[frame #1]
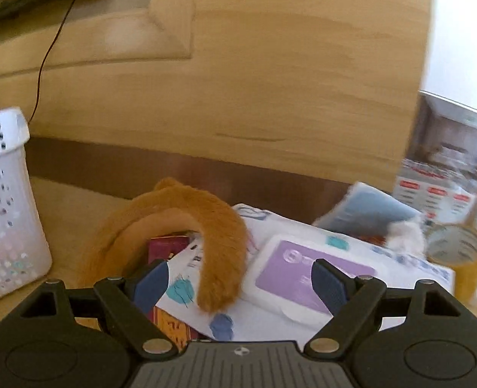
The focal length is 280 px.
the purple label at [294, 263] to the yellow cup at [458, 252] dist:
22.1 cm
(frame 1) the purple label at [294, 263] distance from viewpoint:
21.5 cm
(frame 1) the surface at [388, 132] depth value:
27.2 cm
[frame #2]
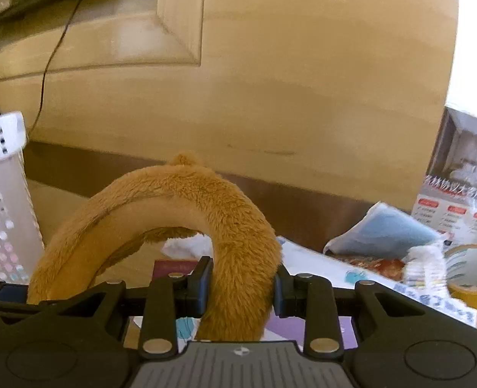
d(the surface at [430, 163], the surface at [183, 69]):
29.8 cm
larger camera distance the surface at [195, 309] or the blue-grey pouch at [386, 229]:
The blue-grey pouch at [386, 229]
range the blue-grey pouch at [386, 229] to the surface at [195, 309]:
21.6 cm
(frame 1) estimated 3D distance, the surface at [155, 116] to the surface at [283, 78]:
16.0 cm
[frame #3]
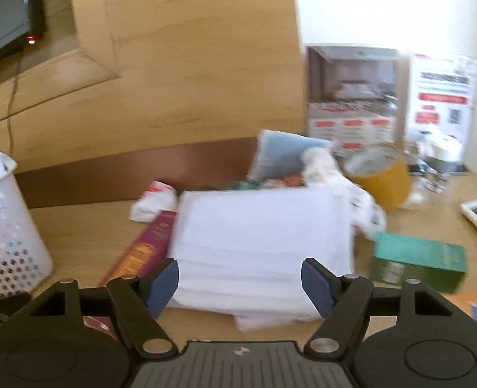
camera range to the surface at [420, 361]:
4.4 cm
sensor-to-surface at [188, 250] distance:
28.3 cm
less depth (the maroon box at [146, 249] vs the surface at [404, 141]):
The maroon box at [146, 249]
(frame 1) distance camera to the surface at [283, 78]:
27.3 cm
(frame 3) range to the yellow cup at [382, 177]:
30.9 cm
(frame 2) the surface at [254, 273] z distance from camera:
10.9 cm
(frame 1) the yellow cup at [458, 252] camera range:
25.6 cm
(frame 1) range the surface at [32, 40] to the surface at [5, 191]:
28.6 cm
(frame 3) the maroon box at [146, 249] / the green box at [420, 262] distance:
29.1 cm
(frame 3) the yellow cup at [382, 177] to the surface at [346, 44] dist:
19.9 cm
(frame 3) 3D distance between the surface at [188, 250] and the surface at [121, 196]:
24.8 cm
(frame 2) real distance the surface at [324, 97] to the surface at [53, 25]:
38.9 cm
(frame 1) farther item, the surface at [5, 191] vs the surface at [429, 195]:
The surface at [429, 195]
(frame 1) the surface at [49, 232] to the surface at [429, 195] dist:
53.7 cm
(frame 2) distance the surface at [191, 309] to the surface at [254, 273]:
3.0 cm
